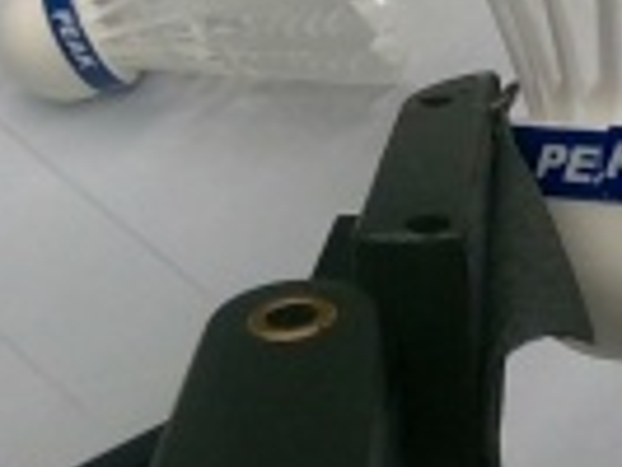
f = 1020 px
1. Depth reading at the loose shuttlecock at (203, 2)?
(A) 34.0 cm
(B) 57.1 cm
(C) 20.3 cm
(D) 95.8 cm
(C)
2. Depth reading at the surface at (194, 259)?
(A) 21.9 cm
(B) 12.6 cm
(A)
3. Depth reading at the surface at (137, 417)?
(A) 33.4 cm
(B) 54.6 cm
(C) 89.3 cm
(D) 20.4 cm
(D)
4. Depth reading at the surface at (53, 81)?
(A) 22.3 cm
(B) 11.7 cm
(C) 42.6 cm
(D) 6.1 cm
(A)
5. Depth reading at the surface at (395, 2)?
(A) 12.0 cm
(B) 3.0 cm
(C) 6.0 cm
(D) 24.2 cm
(D)
